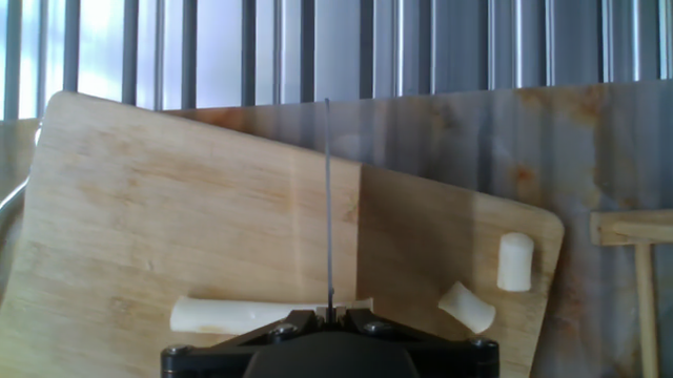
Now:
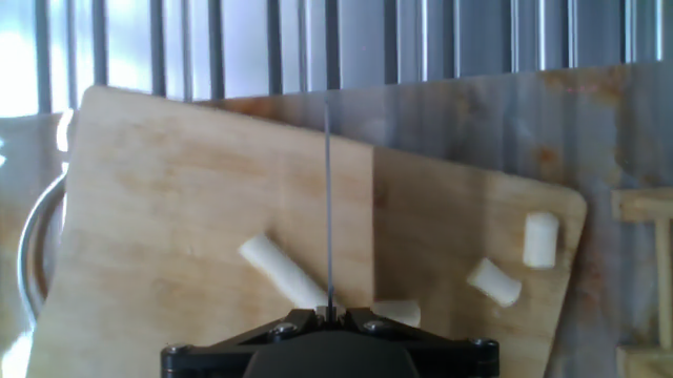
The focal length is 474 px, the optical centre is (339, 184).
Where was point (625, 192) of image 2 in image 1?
[603, 215]
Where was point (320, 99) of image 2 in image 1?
[293, 111]
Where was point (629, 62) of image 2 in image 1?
[607, 82]
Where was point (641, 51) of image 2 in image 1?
[619, 71]
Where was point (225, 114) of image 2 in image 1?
[195, 125]
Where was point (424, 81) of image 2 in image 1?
[399, 96]
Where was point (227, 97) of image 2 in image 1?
[198, 107]
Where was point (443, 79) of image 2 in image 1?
[418, 94]
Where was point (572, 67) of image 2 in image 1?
[549, 86]
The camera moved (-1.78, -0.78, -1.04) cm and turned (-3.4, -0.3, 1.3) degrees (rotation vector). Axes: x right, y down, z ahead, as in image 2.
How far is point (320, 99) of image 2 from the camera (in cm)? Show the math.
In image 1: (293, 111)
Lens distortion: small
Corrected for the turn = (293, 111) rotated by (3.4, 0.3, -1.3) degrees = (293, 83)
Disparity in x = 293 − 320 = -27 px
Pixels from centre = 293 − 339 = -46 px
Depth = (focal length × move right − pixels from centre × move ahead) / disparity = (474 × (-1.78) − (-46) × (-1.04)) / (-27) = (-843.72 − 47.84) / (-27) = -891.56 / (-27) = 33.0 cm
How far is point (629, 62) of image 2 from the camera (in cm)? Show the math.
In image 1: (607, 82)
Lens distortion: small
Corrected for the turn = (607, 82) rotated by (3.4, 0.3, -1.3) degrees = (612, 46)
Disparity in x = 612 − 629 = -17 px
Pixels from centre = 612 − 339 = 273 px
Depth = (focal length × move right − pixels from centre × move ahead) / disparity = (474 × (-1.78) − 273 × (-1.04)) / (-17) = (-843.72 − (-283.92)) / (-17) = -559.8 / (-17) = 32.9 cm
